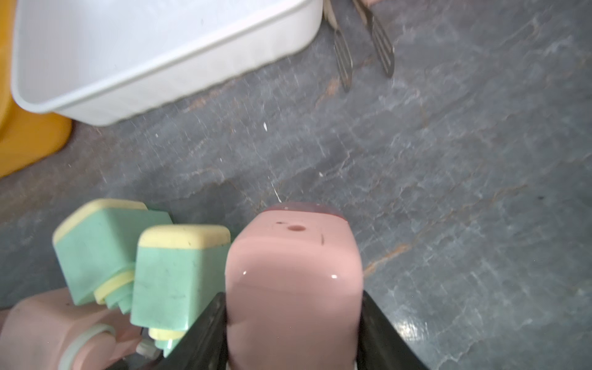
Q: I'd like the distance from the camera to the point at (x=396, y=298).
(A) 0.088m
(B) 0.182m
(C) 0.127m
(D) 0.262m
A: B
Q: Quick one: depth of the pink sharpener at (x=293, y=272)?
(A) 0.040m
(B) 0.071m
A: B
Q: is the point at (x=250, y=211) further away than 0.41m from cam
(A) No
(B) Yes
A: A
Q: depth of the point at (x=54, y=16)
(A) 0.165m
(B) 0.274m
(C) 0.453m
(D) 0.750m
A: B
Q: From the point at (x=236, y=121), how far is the pink sharpener at (x=293, y=272)?
(A) 0.209m
(B) 0.333m
A: A
